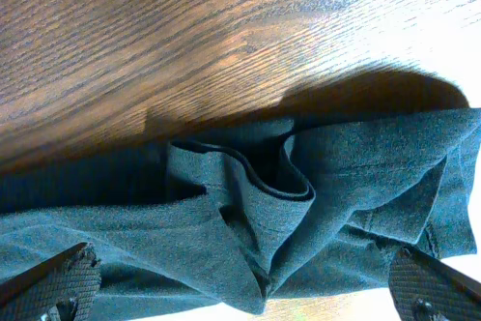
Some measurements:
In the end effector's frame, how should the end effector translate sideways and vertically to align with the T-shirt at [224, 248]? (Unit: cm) You'd move 1.1 centimeters left and 5.2 centimeters down.
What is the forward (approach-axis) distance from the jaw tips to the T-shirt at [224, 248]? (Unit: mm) 61 millimeters.
